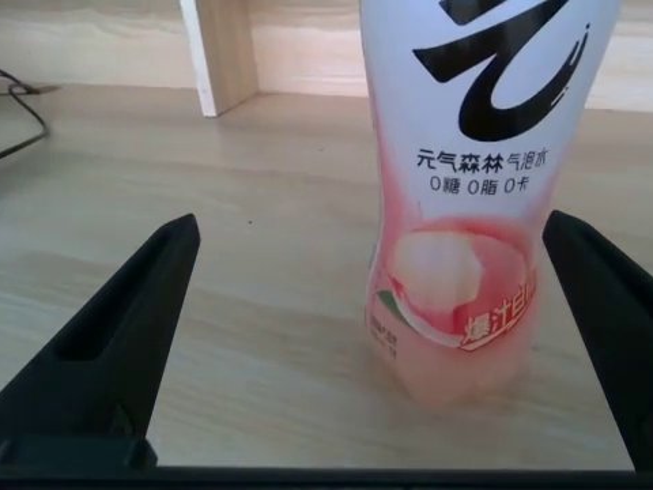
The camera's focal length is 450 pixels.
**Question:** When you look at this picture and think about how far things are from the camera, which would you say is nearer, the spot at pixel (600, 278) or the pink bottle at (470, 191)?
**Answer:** The spot at pixel (600, 278)

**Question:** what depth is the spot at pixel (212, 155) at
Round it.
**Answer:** 41 cm

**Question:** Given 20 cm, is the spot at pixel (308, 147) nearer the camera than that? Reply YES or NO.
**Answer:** NO

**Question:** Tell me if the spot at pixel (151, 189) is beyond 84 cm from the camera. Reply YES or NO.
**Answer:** NO

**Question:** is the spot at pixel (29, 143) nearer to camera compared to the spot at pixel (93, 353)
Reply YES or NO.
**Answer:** NO

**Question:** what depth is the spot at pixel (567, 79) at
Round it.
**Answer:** 10 cm

